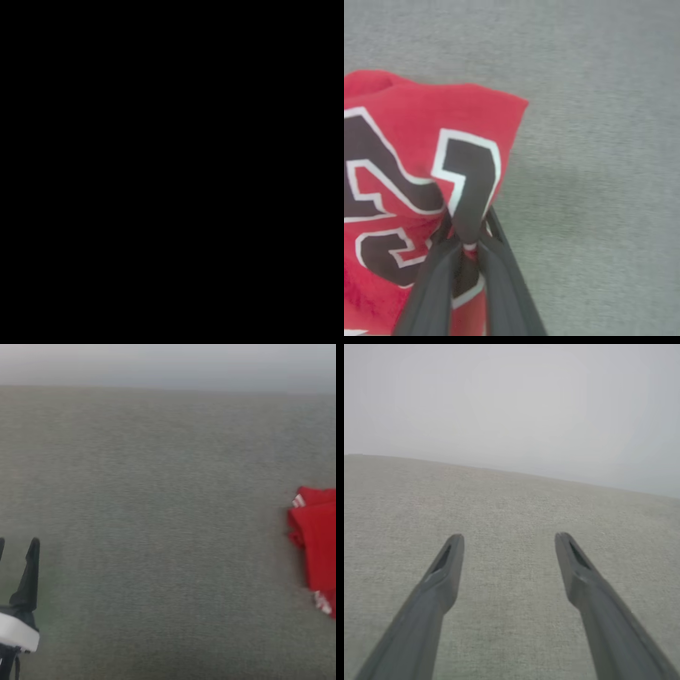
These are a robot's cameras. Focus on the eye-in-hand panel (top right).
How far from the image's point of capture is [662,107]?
0.223 m

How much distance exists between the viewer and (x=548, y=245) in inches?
7.02

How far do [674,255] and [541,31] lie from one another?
21.3cm

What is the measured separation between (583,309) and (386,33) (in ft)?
0.874

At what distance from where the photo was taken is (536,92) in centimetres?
19.5

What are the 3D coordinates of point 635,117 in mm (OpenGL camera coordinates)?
(101, 42, -214)

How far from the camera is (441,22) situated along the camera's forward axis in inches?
7.40

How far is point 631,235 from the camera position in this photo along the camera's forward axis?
0.196 meters

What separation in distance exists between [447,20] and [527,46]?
73mm

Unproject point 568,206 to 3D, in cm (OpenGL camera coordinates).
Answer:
(4.2, -3.0, -18.6)

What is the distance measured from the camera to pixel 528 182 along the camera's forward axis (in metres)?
0.181

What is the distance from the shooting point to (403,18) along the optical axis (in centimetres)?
18.1

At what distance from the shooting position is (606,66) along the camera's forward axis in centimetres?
21.7

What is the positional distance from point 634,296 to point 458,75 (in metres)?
0.217

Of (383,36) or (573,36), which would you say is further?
(573,36)

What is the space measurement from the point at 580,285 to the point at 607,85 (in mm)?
162

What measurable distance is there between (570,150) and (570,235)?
0.213ft

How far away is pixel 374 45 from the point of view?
0.169 meters

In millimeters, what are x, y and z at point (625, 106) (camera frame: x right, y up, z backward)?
(94, 52, -214)
